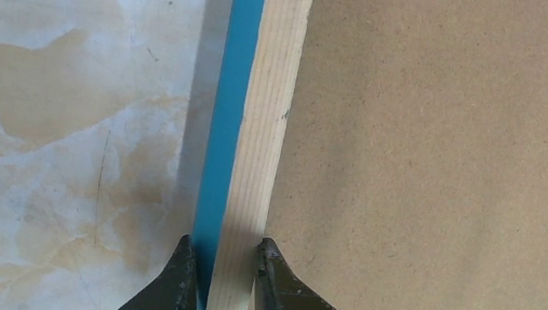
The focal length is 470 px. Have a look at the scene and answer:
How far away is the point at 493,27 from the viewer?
0.594 ft

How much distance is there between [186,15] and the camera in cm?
13.3

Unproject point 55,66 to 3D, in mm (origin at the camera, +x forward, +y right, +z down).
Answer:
(120, -58, -23)

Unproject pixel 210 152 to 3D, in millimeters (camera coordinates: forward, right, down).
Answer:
(142, -20, -1)

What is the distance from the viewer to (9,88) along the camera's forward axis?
11.5 centimetres

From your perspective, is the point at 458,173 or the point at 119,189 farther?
the point at 458,173

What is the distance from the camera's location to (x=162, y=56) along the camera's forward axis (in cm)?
13.3

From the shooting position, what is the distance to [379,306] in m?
0.190

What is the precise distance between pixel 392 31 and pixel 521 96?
7.1 centimetres

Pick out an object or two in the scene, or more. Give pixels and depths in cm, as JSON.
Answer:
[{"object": "wood rail", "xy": [267, 124], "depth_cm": 13.4}, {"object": "board", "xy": [478, 124], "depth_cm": 19.0}]

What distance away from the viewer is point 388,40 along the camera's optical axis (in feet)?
0.529

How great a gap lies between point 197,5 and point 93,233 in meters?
0.073

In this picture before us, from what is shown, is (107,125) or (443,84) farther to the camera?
(443,84)

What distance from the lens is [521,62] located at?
0.192 meters

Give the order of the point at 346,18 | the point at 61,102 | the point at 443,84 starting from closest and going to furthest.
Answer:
the point at 61,102
the point at 346,18
the point at 443,84

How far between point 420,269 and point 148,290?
0.133 metres

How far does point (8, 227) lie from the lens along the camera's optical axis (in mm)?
122

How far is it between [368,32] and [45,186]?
0.360 feet
